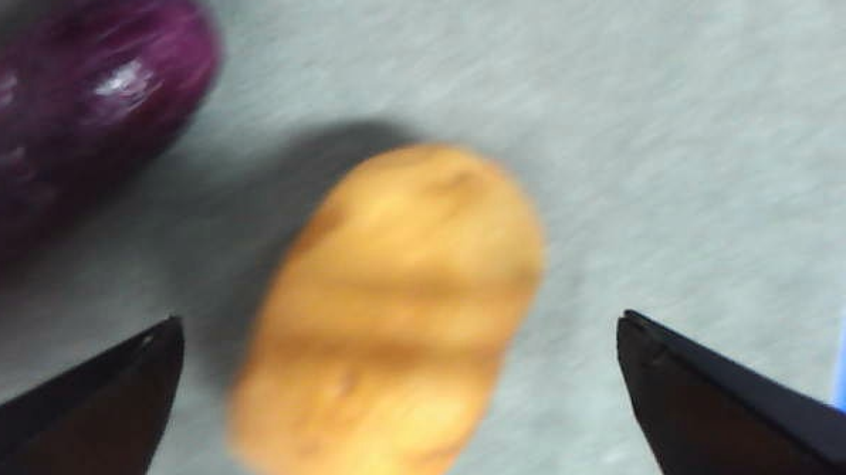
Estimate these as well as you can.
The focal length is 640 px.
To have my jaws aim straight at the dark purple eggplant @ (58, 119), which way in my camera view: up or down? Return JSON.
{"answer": "up"}
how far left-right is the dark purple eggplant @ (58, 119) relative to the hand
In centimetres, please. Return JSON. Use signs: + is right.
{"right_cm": -7.7}
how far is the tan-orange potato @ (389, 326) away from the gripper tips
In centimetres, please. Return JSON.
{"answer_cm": 0.3}
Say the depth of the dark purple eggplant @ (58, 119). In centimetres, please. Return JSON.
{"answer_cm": 14.6}
